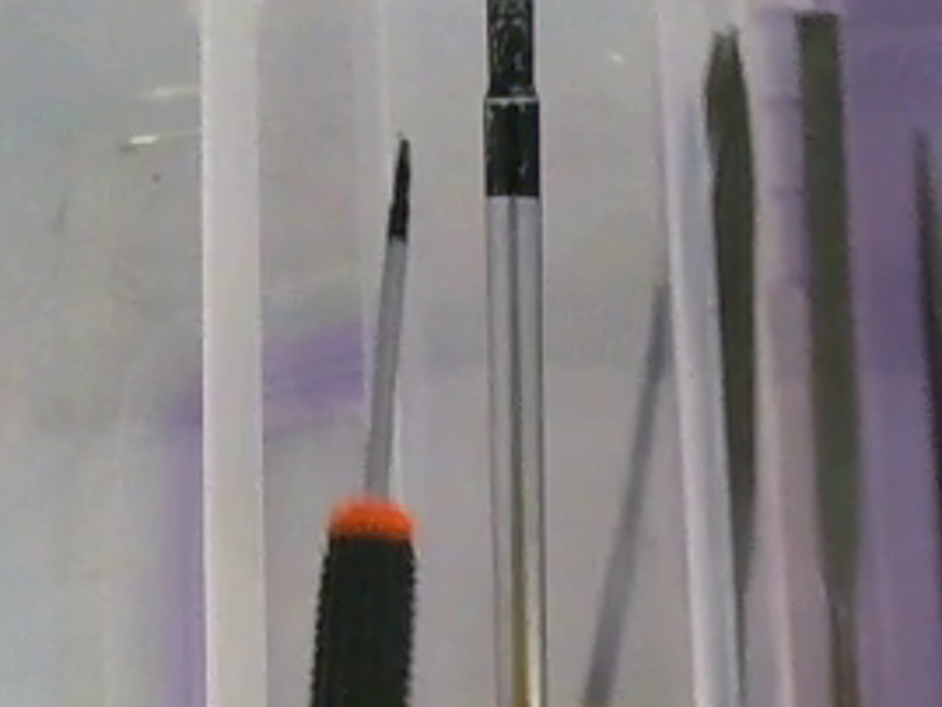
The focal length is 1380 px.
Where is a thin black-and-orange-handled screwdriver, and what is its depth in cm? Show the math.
Location: (365, 621)
Edges: (328, 557), (415, 565)
Apparent size = sqrt((415 - 328)**2 + (565 - 557)**2) = 87 px
True size ~ 1.1 cm
Depth = focal length * true size / apparent size = 1380 * 1.1 / 87 = 17.4 cm
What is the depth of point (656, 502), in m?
0.21
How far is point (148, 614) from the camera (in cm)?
29.7
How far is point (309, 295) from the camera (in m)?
0.30
